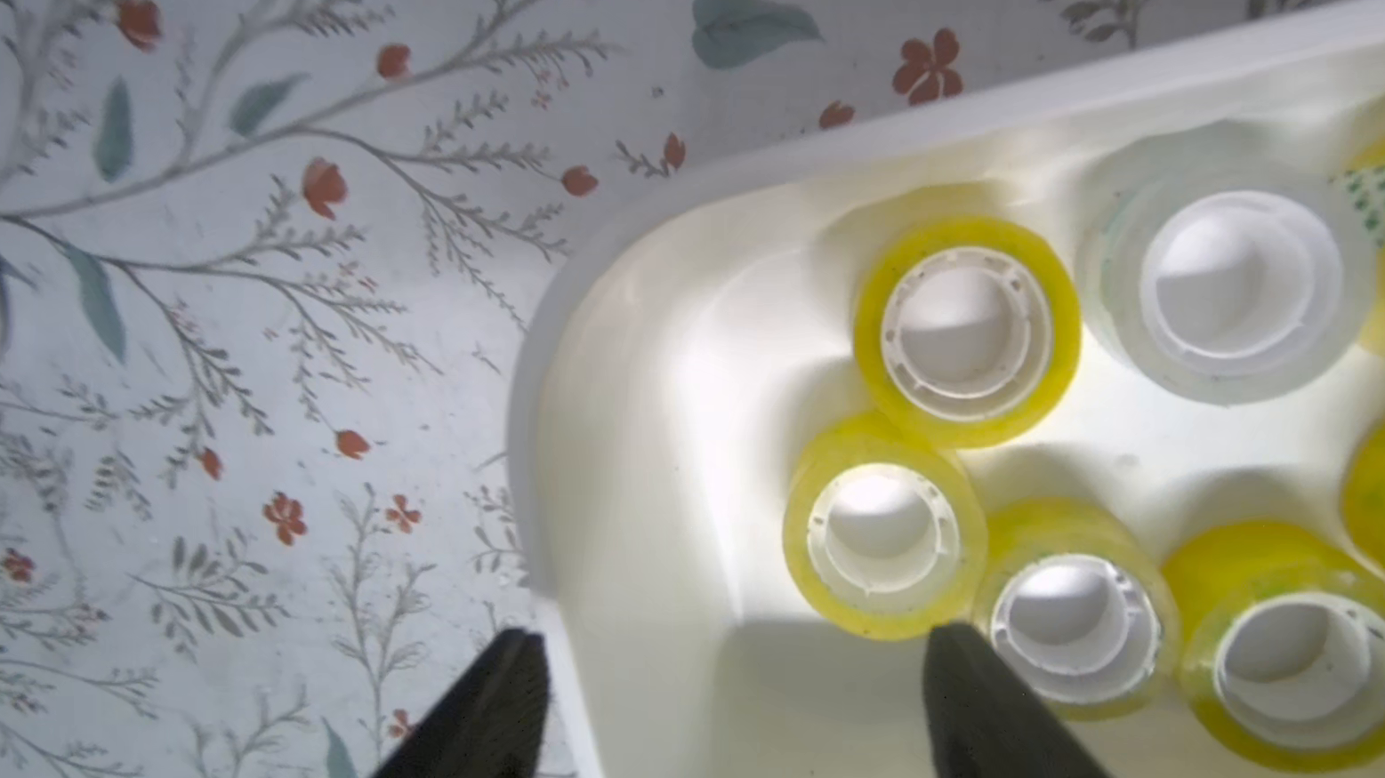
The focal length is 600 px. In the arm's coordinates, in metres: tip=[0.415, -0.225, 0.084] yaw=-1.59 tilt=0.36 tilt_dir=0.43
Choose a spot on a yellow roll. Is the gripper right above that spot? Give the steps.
Yellow roll: pixel (1077, 609)
Spot straight below the gripper: (769, 474)
Offset right in the picture ≈ 0.081 m
Offset up in the picture ≈ -0.030 m
Picture right, in the arm's axes = (cos(yaw), sin(yaw)) = (cos(-1.59), sin(-1.59)) = (-0.019, -1.000)
Picture up, in the arm's axes = (-sin(yaw), cos(yaw)) = (1.000, -0.019)
Move = offset right × picture right + offset up × picture up = 0.081 × (-0.019, -1.000) + (-0.030) × (1.000, -0.019) = (-0.032, -0.080) m
Goal = tip + move = (0.415, -0.225) + (-0.032, -0.080) = (0.383, -0.305) m
Distance to move = √((-0.032)² + (-0.080)²) = 0.086 m
Lined up (within 0.02 m)? 0.086 ≥ 0.02, so no
